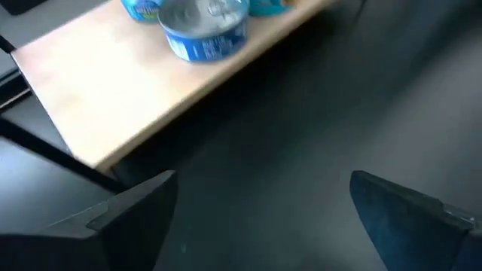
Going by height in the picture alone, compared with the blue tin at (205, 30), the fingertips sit lower.
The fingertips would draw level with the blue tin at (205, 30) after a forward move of 13.7 centimeters.
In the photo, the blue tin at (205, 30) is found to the left of the gripper.
